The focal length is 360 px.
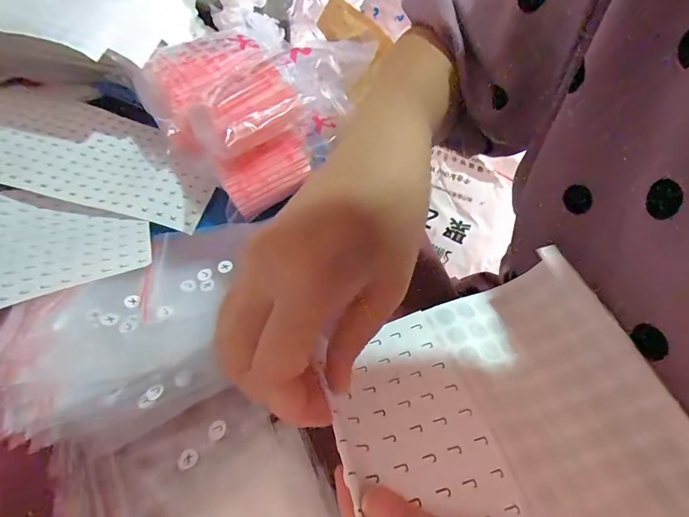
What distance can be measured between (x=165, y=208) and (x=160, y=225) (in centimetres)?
1.7

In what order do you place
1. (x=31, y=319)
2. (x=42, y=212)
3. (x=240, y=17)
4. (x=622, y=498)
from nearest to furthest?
(x=622, y=498)
(x=31, y=319)
(x=42, y=212)
(x=240, y=17)

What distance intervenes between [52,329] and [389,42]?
117.1 cm

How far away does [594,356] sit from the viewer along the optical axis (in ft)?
0.56

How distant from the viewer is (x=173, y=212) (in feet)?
0.98

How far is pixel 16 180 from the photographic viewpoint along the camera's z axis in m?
0.29

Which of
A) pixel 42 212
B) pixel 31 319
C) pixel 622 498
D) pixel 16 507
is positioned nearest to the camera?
pixel 622 498

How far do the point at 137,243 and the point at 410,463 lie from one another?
0.24 meters

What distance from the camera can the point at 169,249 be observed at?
0.884 feet

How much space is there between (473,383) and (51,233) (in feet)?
1.02

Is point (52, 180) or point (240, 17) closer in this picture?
point (52, 180)

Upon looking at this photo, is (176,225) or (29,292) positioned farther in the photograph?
(176,225)

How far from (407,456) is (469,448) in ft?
0.08

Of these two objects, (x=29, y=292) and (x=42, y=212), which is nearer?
(x=29, y=292)

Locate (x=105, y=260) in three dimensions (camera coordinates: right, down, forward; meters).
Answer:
(-0.168, 0.002, 0.255)

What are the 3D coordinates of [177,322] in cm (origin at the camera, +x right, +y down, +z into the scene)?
(-10.5, 4.0, 22.9)

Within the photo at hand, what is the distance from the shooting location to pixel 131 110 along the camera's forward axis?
0.35 m

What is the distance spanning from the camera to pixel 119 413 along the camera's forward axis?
0.20m

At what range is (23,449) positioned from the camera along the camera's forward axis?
18.4 cm

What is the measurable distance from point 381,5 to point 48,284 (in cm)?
144.1

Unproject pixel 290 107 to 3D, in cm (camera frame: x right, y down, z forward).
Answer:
(-4.2, -11.8, 28.2)

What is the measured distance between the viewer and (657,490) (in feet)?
0.47

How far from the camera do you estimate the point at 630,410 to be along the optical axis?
0.518 feet
